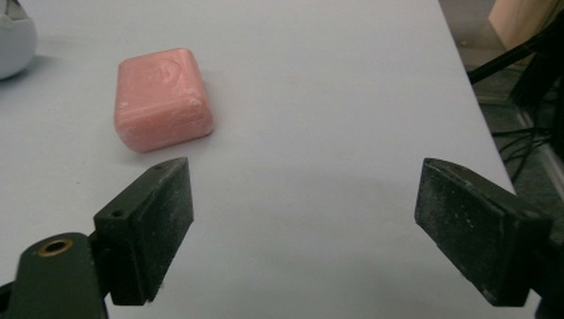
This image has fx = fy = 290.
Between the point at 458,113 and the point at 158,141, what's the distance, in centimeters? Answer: Around 17.8 cm.
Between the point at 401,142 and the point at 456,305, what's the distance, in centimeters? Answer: Around 8.5 cm.
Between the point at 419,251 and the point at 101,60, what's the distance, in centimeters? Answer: Around 29.7 cm.
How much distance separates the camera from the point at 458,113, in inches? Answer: Around 6.8 in.
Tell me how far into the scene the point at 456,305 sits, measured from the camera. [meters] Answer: Around 0.104 m.
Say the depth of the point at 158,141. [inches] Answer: Around 6.5 in.
